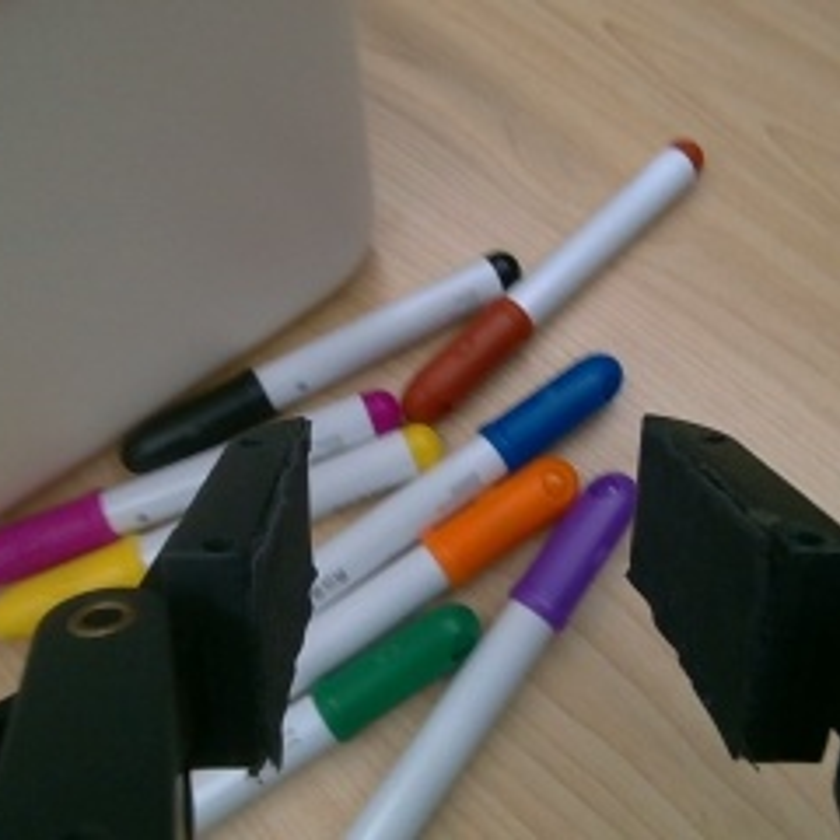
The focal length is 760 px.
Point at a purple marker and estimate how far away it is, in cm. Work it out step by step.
Pixel: (572, 558)
Endpoints: (477, 648), (523, 680)
Apparent span = √((523 - 477)² + (680 - 648)²) = 56 px
Physical span ≈ 1.4 cm
Depth = focal length · physical span / apparent span = 760 · 1.4 / 56 = 19.0 cm
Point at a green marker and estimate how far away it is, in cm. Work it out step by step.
Pixel: (418, 656)
Endpoints: (313, 687), (346, 737)
Apparent span = √((346 - 313)² + (737 - 687)²) = 60 px
Physical span ≈ 1.5 cm
Depth = focal length · physical span / apparent span = 760 · 1.5 / 60 = 19.0 cm
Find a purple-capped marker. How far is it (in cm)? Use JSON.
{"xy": [71, 530], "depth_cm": 21.0}
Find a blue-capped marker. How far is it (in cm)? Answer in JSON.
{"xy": [516, 439], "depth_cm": 21.6}
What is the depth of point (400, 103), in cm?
28.2
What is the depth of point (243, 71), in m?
0.143
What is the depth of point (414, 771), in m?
0.185
